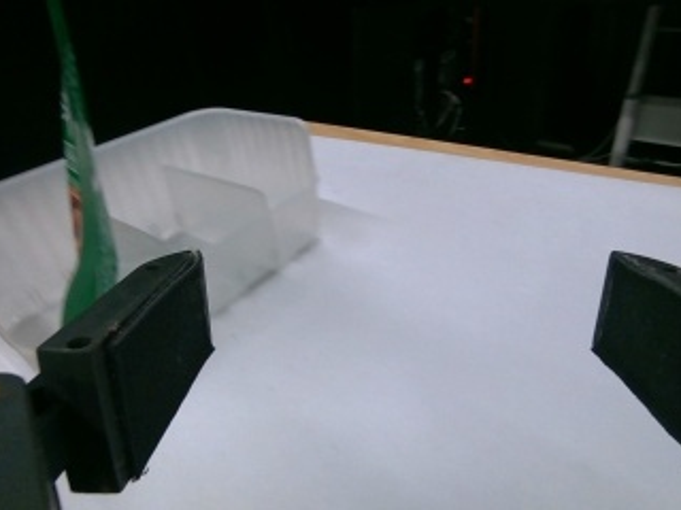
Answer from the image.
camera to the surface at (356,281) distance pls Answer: roughly 32.9 centimetres
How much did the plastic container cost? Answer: I can't tell its price from the picture.
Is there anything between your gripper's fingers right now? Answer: No, nothing.
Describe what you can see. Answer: Two dark gripper fingers are spread apart over a white tabletop, with a translucent plastic container with dividers and a green packet on the left, and a dark background behind.
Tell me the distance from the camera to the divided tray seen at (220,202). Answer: roughly 35.7 centimetres
